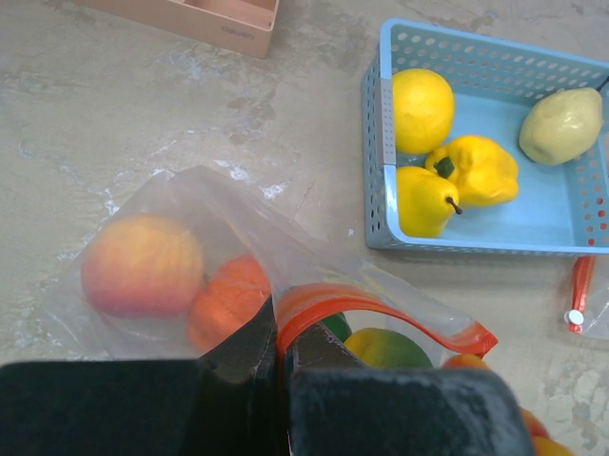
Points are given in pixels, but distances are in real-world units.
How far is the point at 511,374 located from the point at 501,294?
84 millimetres

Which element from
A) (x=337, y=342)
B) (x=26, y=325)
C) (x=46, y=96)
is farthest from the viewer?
(x=46, y=96)

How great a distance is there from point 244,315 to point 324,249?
128 mm

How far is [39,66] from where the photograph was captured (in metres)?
0.330

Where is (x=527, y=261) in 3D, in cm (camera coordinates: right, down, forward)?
(24.9, 3.5, 41.8)

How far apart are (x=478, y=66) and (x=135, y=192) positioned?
37.1 centimetres

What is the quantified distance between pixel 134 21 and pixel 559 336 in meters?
0.559

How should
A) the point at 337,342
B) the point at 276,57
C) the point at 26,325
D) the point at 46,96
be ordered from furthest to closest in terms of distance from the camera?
the point at 276,57, the point at 46,96, the point at 26,325, the point at 337,342

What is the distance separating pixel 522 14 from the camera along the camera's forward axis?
49.8 cm

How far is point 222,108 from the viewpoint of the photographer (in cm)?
36.4

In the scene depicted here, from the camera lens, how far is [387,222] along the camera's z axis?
29.1cm

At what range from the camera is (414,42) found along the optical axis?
358mm

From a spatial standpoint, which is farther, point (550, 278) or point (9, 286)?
point (550, 278)

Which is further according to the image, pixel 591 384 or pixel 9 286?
pixel 591 384

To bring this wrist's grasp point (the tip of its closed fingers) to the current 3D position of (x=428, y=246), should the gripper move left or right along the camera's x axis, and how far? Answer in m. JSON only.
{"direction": "right", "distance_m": 0.110}

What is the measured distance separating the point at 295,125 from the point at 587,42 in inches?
18.10

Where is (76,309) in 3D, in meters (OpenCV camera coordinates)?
(-0.190, 0.064, 0.300)

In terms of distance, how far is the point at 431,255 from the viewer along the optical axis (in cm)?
38.9

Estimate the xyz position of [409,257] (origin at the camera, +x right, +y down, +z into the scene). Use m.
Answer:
(0.104, 0.028, 0.382)

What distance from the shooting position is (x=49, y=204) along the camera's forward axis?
12.21 inches

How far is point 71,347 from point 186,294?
0.328ft

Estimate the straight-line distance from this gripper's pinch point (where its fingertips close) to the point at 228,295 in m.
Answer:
0.134

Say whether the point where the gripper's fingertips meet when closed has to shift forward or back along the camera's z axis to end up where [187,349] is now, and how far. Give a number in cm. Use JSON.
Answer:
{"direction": "forward", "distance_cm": 16.2}

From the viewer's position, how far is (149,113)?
34.6cm

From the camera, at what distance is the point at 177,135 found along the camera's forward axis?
348mm

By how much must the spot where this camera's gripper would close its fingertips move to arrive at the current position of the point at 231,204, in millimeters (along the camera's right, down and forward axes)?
(-64, -50, 197)
